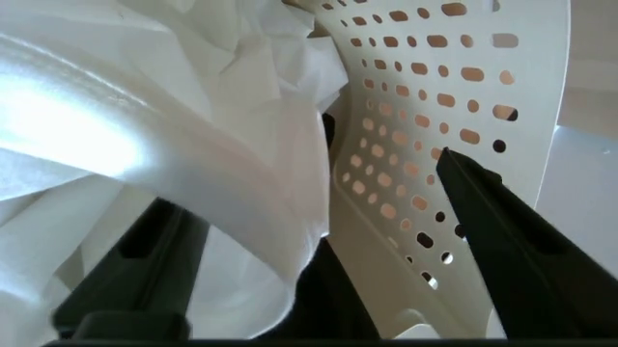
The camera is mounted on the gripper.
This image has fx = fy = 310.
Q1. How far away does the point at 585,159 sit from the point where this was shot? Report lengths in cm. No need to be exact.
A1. The point at 585,159 sits about 62 centimeters away.

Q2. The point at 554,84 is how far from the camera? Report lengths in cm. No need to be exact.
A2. The depth is 25 centimeters.

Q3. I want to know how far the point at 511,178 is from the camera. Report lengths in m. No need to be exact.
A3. Its depth is about 0.31 meters.

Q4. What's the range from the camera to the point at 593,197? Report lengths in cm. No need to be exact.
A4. About 58 centimeters from the camera.

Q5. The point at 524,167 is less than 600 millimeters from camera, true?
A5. Yep.

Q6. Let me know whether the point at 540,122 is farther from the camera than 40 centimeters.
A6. Nope.

